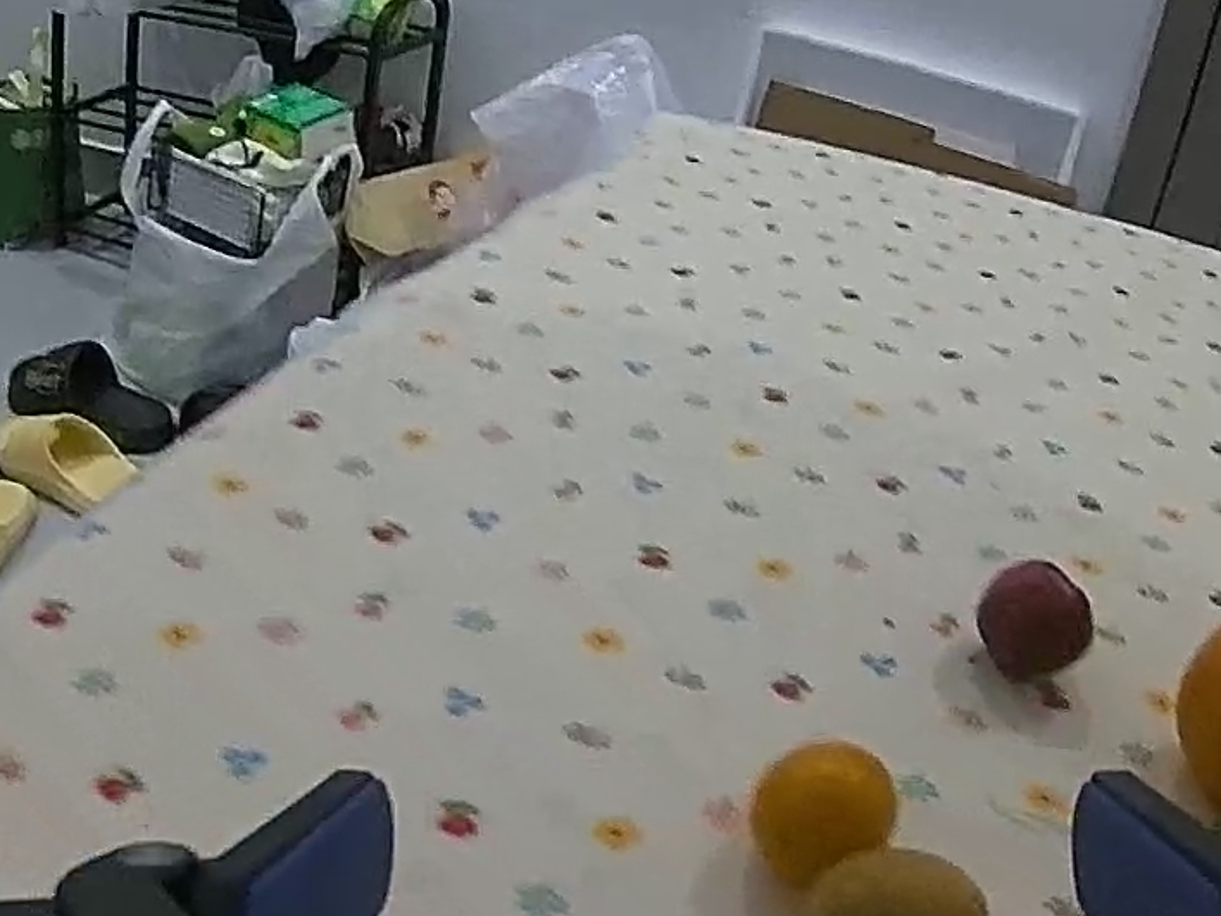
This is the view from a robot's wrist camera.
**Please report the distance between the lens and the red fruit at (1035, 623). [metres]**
0.254m

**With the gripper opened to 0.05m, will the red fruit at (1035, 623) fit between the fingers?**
Yes

